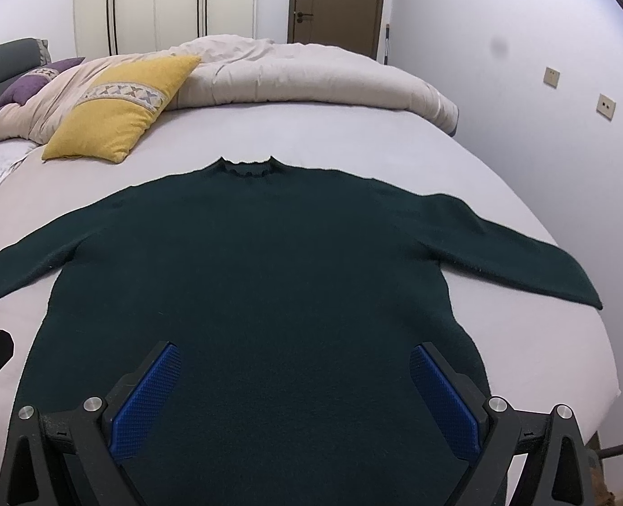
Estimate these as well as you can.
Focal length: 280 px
The picture puts the point at 73,272 at a depth of 28 centimeters.
Between the point at 198,243 and the point at 83,182, the one lying at greater depth is the point at 83,182.
Taking depth into account, the point at 83,182 and the point at 242,273 are 54 centimeters apart.
The actual distance between the point at 247,405 and the point at 377,305 is close to 17 centimeters.
The straight-line distance between the point at 73,272 and the point at 146,294 is 15 centimeters.
Of the point at 247,405 and the point at 242,273, nearest the camera position is the point at 247,405.
The scene depth at the point at 377,305 is 29 centimeters.
From the lens, the point at 146,294 is about 27 centimeters away.
